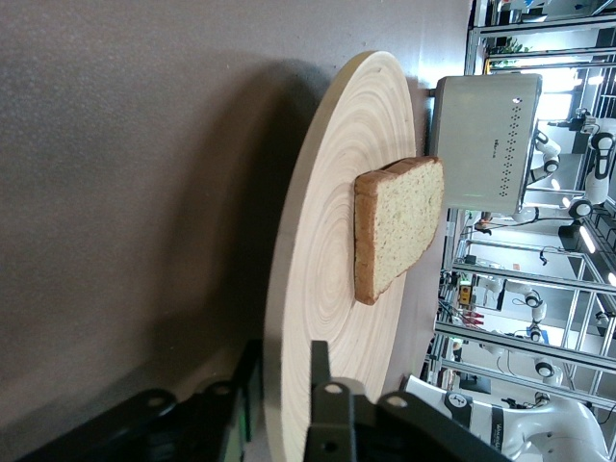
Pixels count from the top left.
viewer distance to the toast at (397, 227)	0.333 m
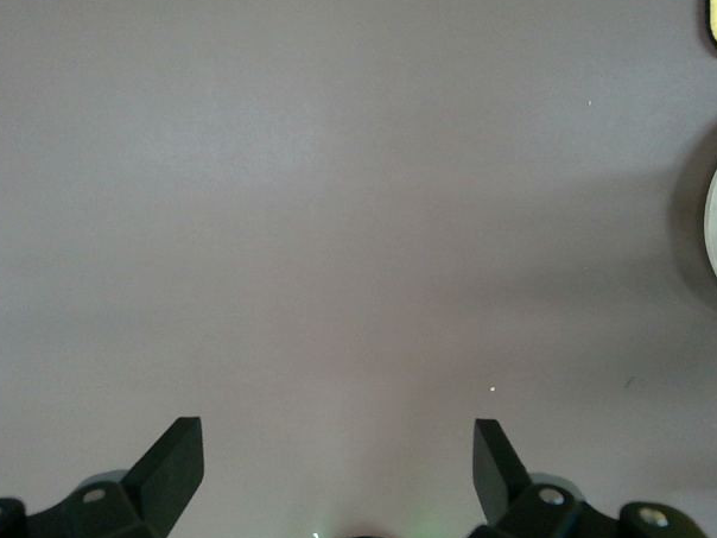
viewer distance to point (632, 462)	0.650 m
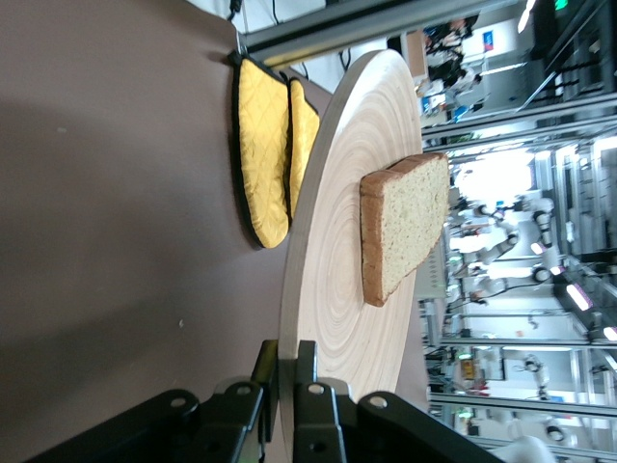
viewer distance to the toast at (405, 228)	0.332 m
